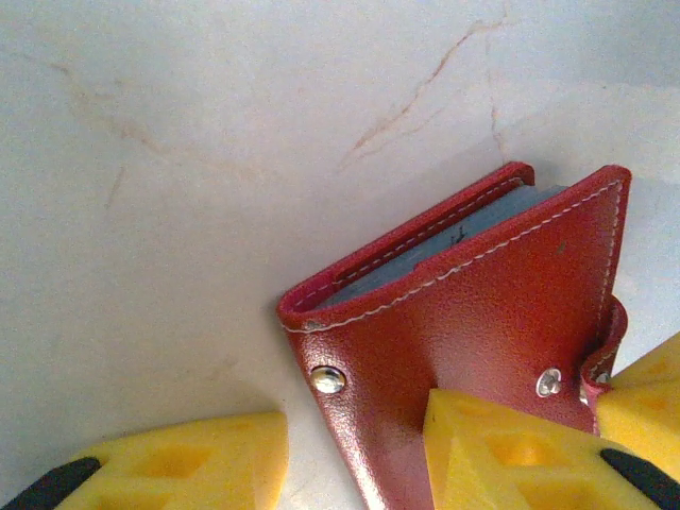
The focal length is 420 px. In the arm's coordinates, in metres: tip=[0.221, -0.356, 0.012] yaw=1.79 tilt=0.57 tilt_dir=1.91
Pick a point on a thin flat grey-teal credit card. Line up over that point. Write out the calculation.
Thin flat grey-teal credit card: at (430, 253)
Where the gripper would land: (347, 409)
Error right in the image: about 0.012 m
Error up in the image: about 0.039 m
Image right, in the arm's axes = (cos(yaw), sin(yaw)) = (cos(1.79), sin(1.79)) = (-0.217, 0.976)
Image up, in the arm's axes = (-sin(yaw), cos(yaw)) = (-0.976, -0.217)
Move = error right * image right + error up * image up = 0.012 * (-0.217, 0.976) + 0.039 * (-0.976, -0.217) = (-0.041, 0.003) m
Goal = tip + move = (0.221, -0.356) + (-0.041, 0.003) = (0.180, -0.353) m
Length of the move = sqrt((-0.041)^2 + 0.003^2) = 0.041 m
Lined up before the move (within 0.02 m)? 0.041 >= 0.02, so no
